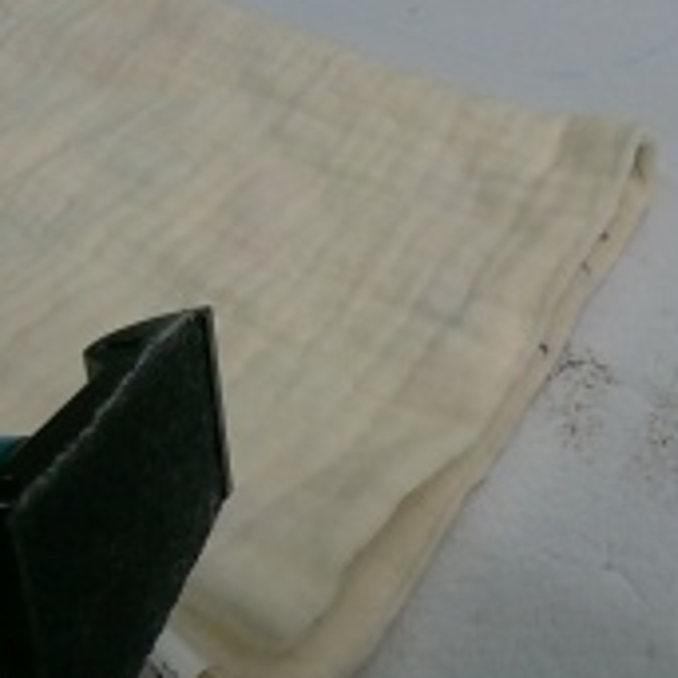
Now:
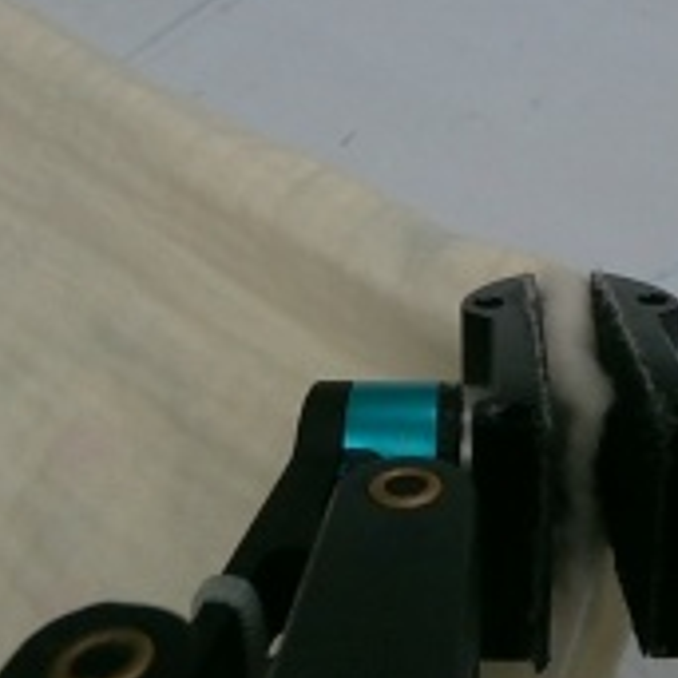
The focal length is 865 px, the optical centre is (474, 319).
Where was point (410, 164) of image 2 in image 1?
[452, 30]
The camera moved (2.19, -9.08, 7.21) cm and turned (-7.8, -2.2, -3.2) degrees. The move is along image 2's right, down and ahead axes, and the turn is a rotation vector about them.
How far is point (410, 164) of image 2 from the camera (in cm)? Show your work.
Same point in image 1: (452, 30)
Lens distortion: small
Without the rotation = (452, 30) rotated by (7.8, 2.2, 3.2) degrees = (505, -108)
Disparity in y = -108 - 164 = -272 px
Pixels from centre = -108 - 319 = -427 px
Depth = (focal length × move down - pixels from centre × move ahead) / disparity = (865 × (-9.08) - (-427) × 7.21) / (-272) = (-7854.2 - (-3078.67)) / (-272) = -4775.53 / (-272) = 17.6 cm
